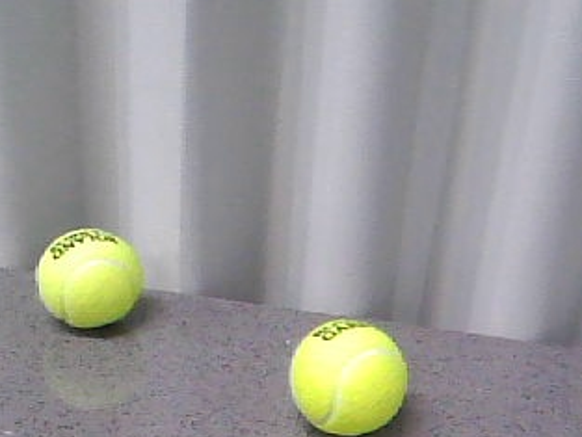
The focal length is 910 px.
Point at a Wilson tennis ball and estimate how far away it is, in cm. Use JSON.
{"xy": [92, 270], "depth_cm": 59.1}
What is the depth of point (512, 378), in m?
0.613
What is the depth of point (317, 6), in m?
0.614
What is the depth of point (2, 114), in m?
0.656
